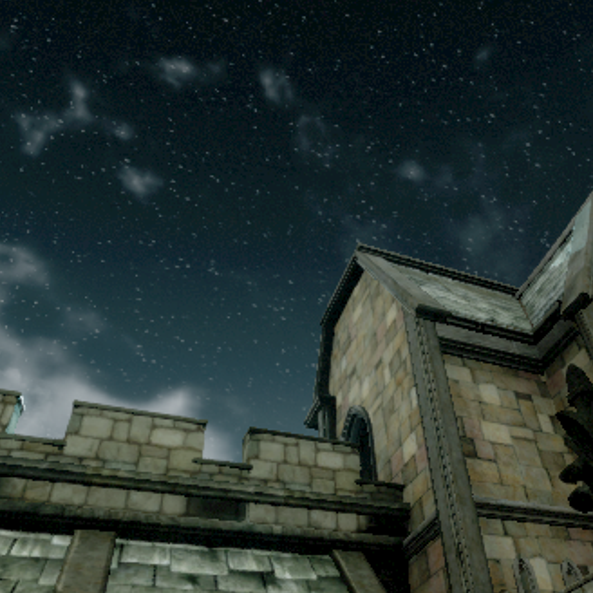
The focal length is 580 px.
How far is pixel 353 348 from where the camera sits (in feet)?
52.2

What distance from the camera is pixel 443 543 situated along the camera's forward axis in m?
8.52

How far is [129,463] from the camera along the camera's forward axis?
977 centimetres

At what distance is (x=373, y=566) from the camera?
9.77 meters

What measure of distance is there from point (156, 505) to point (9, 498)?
6.72 feet

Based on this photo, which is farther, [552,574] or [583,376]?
[552,574]

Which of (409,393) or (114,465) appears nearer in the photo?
(114,465)

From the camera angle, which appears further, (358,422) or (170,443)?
(358,422)

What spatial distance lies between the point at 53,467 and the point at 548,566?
795cm

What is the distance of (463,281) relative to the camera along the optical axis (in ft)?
54.9

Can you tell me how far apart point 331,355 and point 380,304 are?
3694 millimetres

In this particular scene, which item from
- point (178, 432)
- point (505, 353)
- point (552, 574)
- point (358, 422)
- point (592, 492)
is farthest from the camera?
point (358, 422)

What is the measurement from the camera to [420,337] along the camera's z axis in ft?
37.0

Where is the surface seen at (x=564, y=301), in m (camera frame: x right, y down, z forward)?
(5.56, 0.13, 11.37)

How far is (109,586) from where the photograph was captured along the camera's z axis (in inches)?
304

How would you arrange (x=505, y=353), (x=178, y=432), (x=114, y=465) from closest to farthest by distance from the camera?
(x=114, y=465), (x=178, y=432), (x=505, y=353)

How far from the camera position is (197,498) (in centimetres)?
964

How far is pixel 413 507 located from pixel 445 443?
1774 millimetres

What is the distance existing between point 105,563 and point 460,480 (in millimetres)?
5386

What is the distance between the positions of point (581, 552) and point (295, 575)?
15.7 ft

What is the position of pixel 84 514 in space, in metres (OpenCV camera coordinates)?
(-3.17, 3.36, 8.96)

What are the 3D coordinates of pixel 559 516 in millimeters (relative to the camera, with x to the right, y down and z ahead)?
(4522, 3800, 9113)

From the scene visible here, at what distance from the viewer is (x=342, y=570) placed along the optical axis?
9.07 m
